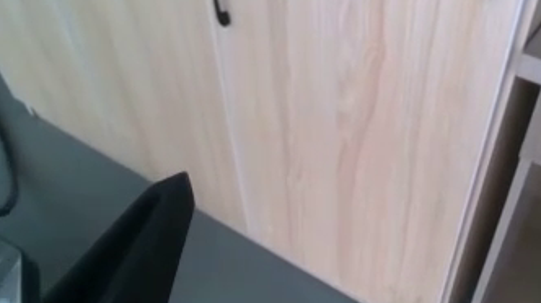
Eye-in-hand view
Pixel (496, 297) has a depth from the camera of 96.1 centimeters.
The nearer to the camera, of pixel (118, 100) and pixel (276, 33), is pixel (276, 33).
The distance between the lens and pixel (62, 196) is 137.6 centimeters.
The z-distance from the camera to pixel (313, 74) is 76.5 centimeters.
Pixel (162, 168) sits 121.3 centimeters from the camera.
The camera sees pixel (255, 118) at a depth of 90.7 centimeters.
